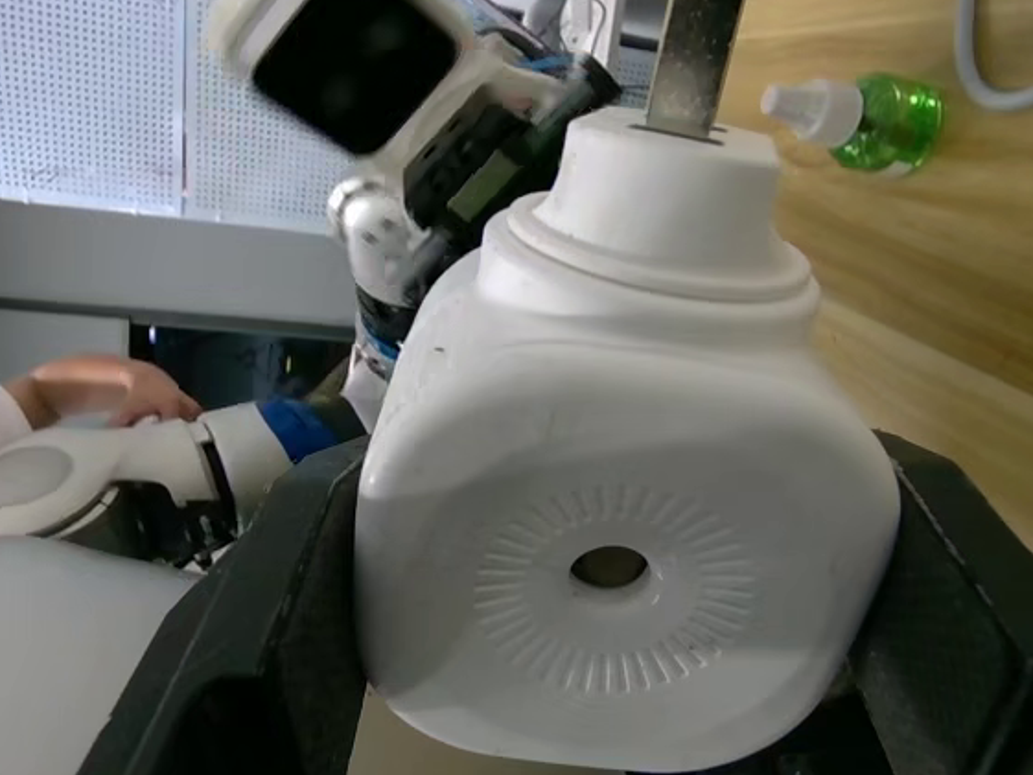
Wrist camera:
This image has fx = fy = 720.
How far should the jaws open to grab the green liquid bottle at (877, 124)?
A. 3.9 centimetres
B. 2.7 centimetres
A

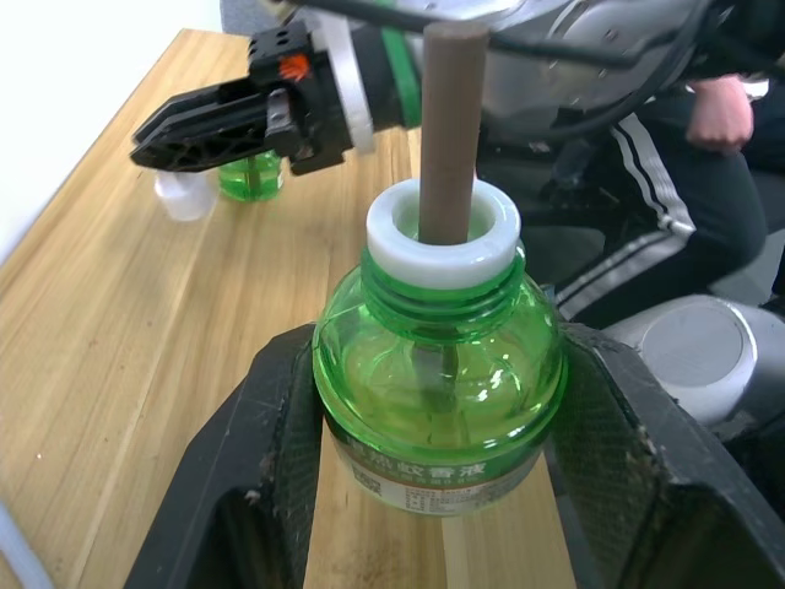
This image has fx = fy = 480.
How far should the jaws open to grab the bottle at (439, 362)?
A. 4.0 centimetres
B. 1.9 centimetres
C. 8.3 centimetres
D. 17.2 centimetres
A

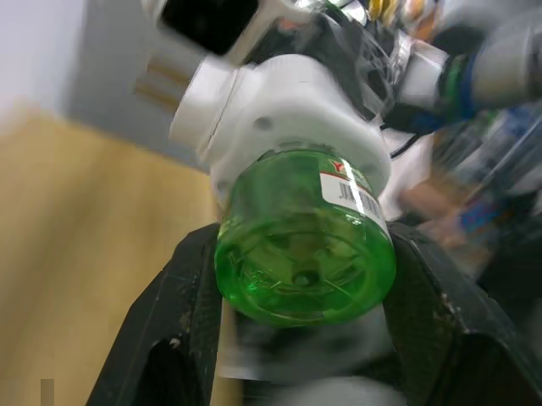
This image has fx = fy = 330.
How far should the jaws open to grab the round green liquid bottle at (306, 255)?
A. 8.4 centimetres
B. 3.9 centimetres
B

